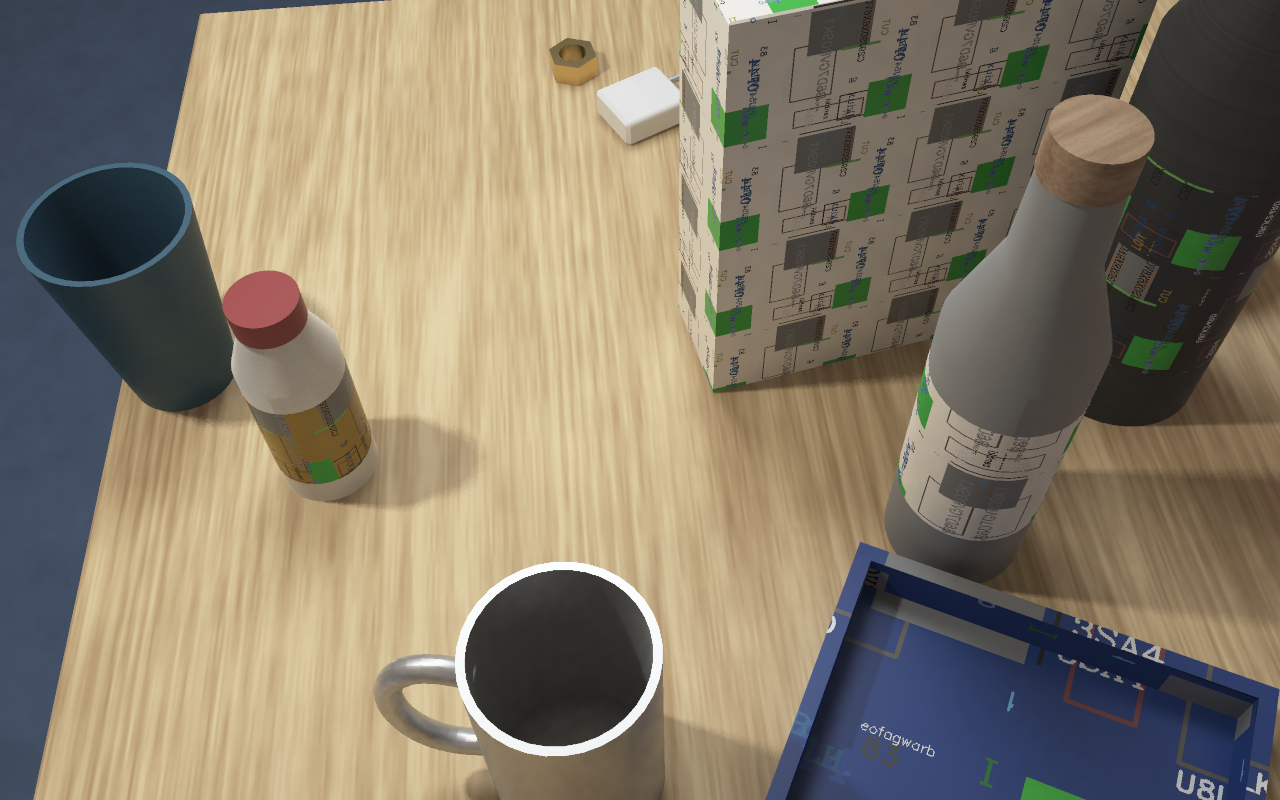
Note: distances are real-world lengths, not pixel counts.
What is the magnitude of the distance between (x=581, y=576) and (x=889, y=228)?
21.9 cm

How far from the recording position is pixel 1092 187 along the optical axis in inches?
13.65

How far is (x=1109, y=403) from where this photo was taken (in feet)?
1.816

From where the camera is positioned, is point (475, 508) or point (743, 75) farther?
point (475, 508)

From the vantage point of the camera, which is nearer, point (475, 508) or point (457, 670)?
point (457, 670)

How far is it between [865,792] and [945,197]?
0.248 metres

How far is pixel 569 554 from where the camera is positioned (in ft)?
1.742

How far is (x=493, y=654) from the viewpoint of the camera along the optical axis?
1.371 feet

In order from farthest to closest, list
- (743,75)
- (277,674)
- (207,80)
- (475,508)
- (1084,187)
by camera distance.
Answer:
(207,80) > (475,508) > (277,674) > (743,75) > (1084,187)

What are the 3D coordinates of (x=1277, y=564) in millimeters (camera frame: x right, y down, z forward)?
(278, 72, 520)

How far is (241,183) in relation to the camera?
675mm

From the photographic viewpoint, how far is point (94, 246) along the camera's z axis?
55.2 cm

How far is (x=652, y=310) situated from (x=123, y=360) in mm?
253

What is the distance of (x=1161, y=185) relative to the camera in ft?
1.499

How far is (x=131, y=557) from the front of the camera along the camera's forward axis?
1.756ft

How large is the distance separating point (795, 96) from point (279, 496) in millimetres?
295

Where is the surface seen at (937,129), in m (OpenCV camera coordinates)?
(0.119, -0.108, 0.478)
